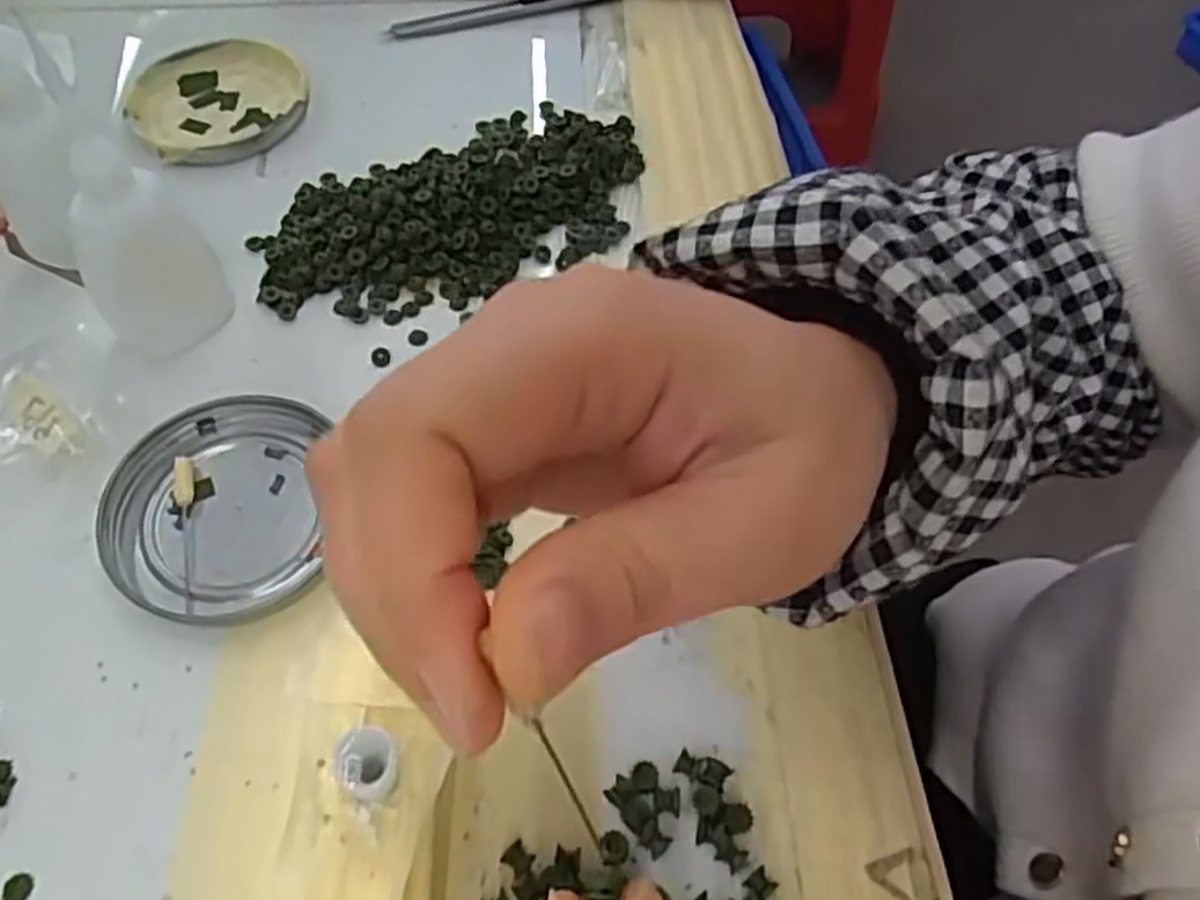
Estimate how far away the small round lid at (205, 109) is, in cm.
41.7
